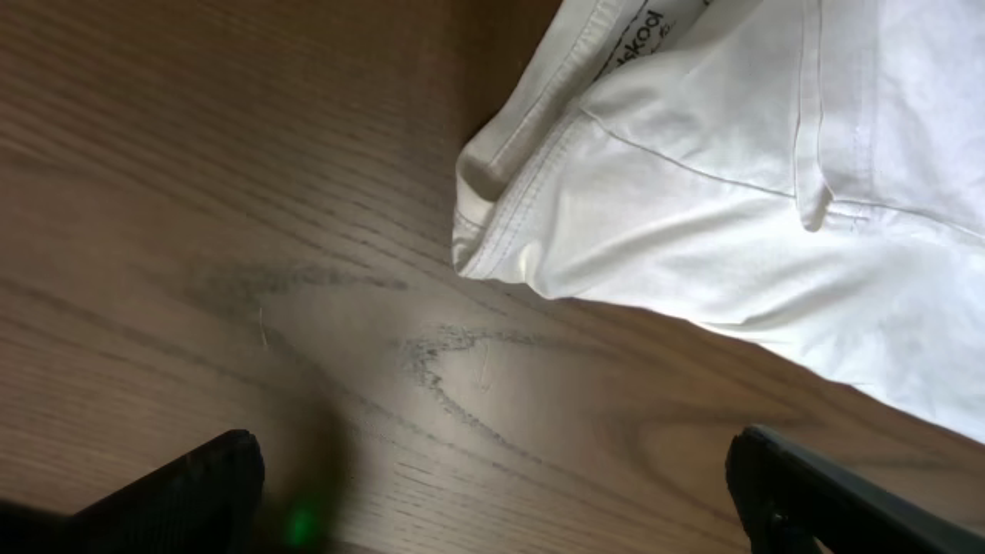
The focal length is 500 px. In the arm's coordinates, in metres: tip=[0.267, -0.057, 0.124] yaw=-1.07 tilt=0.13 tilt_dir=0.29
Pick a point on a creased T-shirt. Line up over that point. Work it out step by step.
Creased T-shirt: pixel (724, 163)
Where the gripper would land: (485, 261)
Offset right in the picture ≈ 0.094 m
Offset up in the picture ≈ 0.042 m
Picture right, in the arm's axes = (cos(yaw), sin(yaw)) = (cos(-1.07), sin(-1.07)) = (0.480, -0.877)
Picture up, in the arm's axes = (-sin(yaw), cos(yaw)) = (0.877, 0.480)
Move = offset right × picture right + offset up × picture up = 0.094 × (0.480, -0.877) + 0.042 × (0.877, 0.480) = (0.082, -0.062) m
Target = tip + move = (0.267, -0.057) + (0.082, -0.062) = (0.349, -0.119) m
Distance to move = √(0.082² + (-0.062)²) = 0.103 m
Lined up to begin with (within 0.02 m)? 0.103 ≥ 0.02, so no
